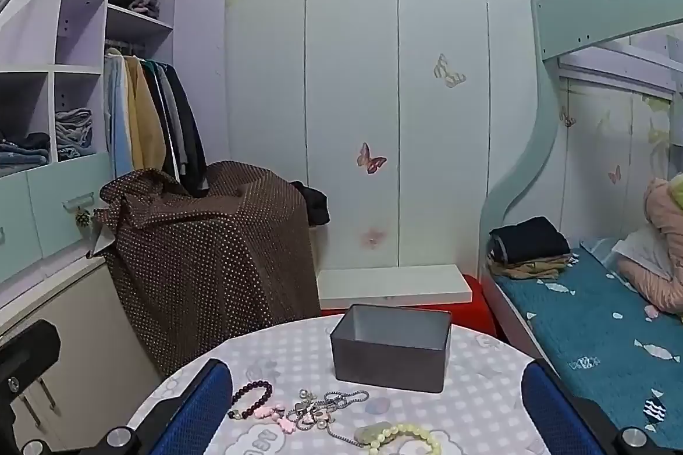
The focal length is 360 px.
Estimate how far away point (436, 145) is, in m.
1.474
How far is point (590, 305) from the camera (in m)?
1.127
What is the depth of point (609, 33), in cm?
77.5
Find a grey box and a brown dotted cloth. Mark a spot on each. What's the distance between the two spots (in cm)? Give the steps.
Grey box: at (398, 348), depth: about 41.5 cm
Brown dotted cloth: at (207, 269), depth: about 83.9 cm
Gap in the image plane: about 45.9 cm
Depth gap = 83.9 - 41.5 = 42.4 cm
Straight-line distance = sqrt(gap in the image plane^2 + depth gap^2) = sqrt(45.9^2 + 42.4^2) = 62.5 cm
